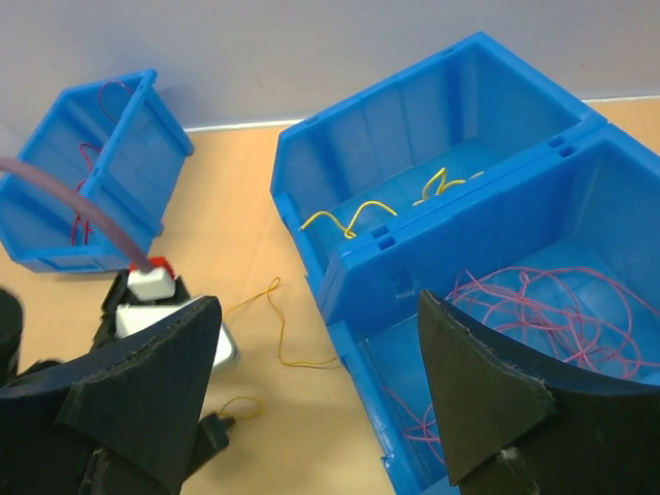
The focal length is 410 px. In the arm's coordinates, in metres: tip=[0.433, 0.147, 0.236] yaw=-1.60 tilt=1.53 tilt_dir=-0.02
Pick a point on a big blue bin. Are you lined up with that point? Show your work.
Big blue bin: pixel (453, 222)
Going straight down, the gripper lands at: (392, 416)
Error right in the image ≈ 0.062 m
Error up in the image ≈ 0.103 m
Image right, in the arm's axes = (cos(yaw), sin(yaw)) = (cos(-1.60), sin(-1.60)) = (-0.029, -1.000)
Image up, in the arm's axes = (-sin(yaw), cos(yaw)) = (1.000, -0.029)
Move = error right · image right + error up · image up = 0.062 · (-0.029, -1.000) + 0.103 · (1.000, -0.029) = (0.101, -0.065) m
New position = tip + move = (0.433, 0.147) + (0.101, -0.065) = (0.534, 0.082) m
Length of the move = √(0.101² + (-0.065)²) = 0.120 m
Lined up (within 0.02 m)? 0.120 ≥ 0.02, so no
